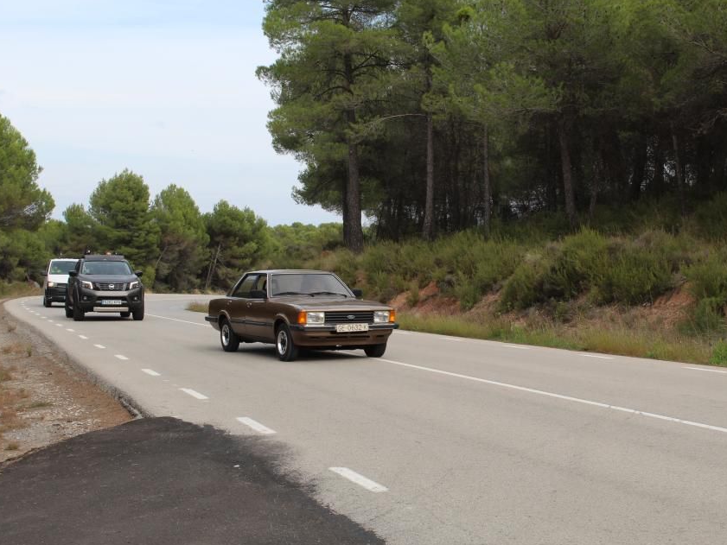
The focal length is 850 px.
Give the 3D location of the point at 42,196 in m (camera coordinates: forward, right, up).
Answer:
(65.81, -24.74, 5.87)

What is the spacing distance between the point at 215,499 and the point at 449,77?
28.7 m

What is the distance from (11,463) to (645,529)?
5.13m

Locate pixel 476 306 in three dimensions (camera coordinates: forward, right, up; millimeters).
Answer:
(26903, 3610, -1074)

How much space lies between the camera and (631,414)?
359 inches

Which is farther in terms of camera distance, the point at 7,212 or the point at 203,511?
the point at 7,212

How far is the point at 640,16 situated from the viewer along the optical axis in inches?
1086

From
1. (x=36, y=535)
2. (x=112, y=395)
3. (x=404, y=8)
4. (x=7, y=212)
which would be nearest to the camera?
(x=36, y=535)

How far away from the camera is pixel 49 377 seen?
13250 millimetres

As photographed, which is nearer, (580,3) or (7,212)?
(580,3)

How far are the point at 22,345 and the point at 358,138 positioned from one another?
20.8m

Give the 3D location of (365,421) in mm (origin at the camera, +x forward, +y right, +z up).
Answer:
(8745, 19, -1545)

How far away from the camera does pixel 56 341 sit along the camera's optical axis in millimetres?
19049

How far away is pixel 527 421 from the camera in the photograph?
8758 millimetres

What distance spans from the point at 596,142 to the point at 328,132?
40.5 feet

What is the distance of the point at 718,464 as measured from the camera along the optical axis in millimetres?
6716

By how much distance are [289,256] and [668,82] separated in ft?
83.1

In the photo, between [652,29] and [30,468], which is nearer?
[30,468]

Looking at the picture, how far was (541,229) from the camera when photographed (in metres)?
31.7

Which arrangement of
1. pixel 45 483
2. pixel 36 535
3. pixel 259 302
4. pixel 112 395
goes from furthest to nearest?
1. pixel 259 302
2. pixel 112 395
3. pixel 45 483
4. pixel 36 535

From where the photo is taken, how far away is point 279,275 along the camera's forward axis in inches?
615

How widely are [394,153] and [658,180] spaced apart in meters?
14.1

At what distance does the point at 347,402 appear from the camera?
1002cm
